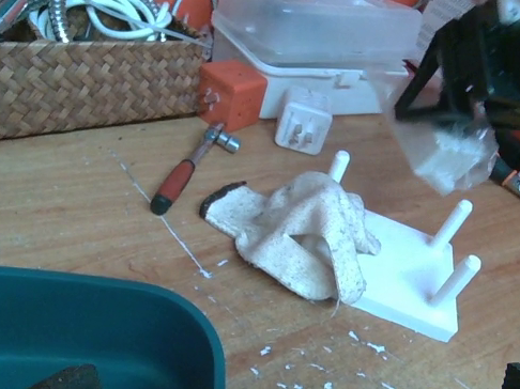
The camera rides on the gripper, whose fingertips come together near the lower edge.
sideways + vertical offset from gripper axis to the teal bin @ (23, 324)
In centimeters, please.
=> 15.1 cm to the left / 6.7 cm down
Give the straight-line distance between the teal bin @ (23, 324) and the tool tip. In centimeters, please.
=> 19.8 cm
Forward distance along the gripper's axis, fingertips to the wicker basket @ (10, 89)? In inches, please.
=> 11.1 in
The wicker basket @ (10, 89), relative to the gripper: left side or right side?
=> Left
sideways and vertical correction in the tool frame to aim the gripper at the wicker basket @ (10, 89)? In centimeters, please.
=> 23.9 cm to the left / 3.6 cm up
